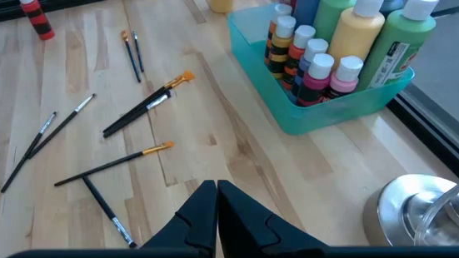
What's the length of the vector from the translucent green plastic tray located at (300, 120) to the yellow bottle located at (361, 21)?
5.3 in
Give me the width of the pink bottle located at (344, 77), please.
1.3 in
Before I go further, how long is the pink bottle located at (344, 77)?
2.0 in
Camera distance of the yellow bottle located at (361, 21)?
12.4 in
